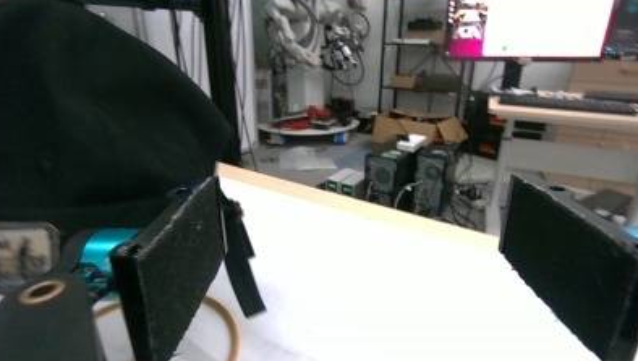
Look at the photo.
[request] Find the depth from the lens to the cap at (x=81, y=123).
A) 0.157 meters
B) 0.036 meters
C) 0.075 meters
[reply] A
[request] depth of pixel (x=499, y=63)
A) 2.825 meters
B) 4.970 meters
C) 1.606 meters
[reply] A
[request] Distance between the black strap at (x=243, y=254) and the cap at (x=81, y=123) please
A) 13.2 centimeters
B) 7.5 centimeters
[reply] A
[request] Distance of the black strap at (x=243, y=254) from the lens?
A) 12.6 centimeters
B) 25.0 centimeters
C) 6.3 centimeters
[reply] B
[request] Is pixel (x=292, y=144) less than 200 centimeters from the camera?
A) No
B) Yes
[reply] A
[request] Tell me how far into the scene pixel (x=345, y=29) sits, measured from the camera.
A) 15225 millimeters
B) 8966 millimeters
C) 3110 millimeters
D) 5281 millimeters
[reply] C
